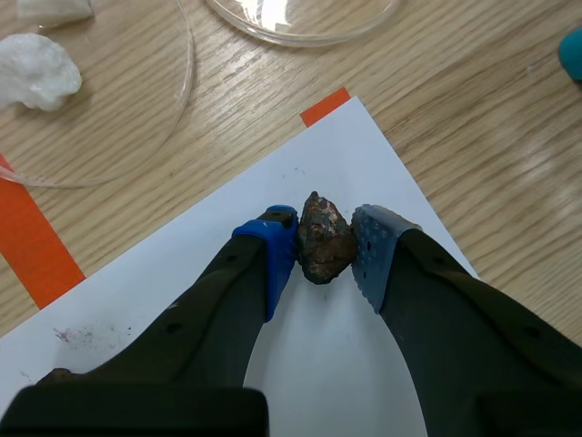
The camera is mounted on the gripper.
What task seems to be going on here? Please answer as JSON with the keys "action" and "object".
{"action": "grasping", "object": "small brown rock-like piece"}

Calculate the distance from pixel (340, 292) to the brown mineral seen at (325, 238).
2.0 cm.

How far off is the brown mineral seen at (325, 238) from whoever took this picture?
13.0 cm.

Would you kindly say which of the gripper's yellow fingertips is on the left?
Neither fingertip is yellow; the one on the left is blue.

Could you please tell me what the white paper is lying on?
A wood-grain surface

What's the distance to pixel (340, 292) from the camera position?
12.8 cm.

